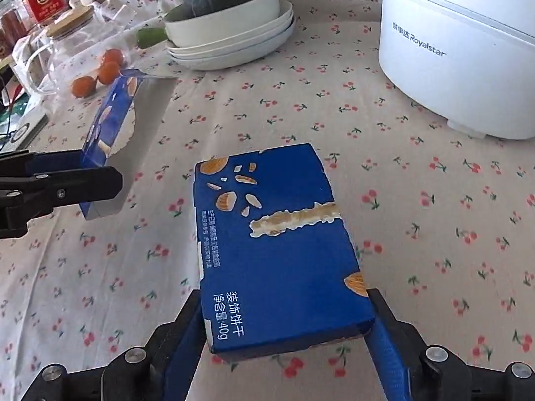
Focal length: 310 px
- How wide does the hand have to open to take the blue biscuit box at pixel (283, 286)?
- ~2.2 inches
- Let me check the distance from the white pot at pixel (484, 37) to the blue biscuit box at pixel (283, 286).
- ~9.1 inches
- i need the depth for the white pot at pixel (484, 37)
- ~6.6 inches
